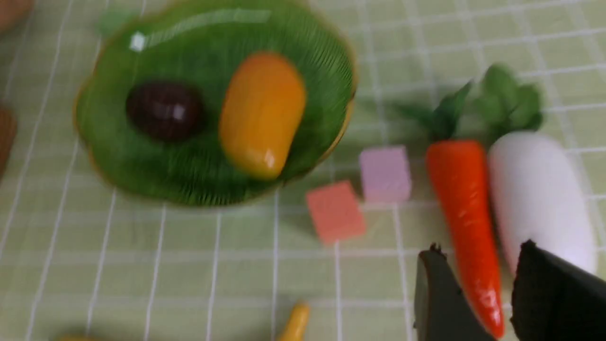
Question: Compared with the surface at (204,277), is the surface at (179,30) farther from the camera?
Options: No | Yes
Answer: Yes

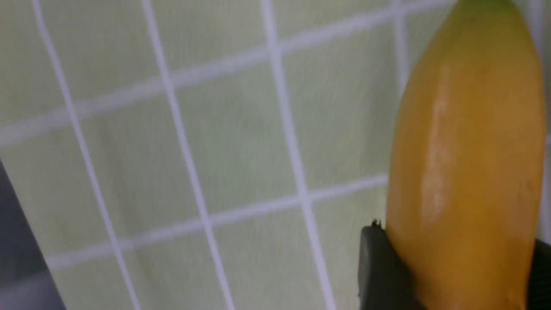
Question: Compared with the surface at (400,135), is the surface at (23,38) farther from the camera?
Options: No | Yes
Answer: Yes

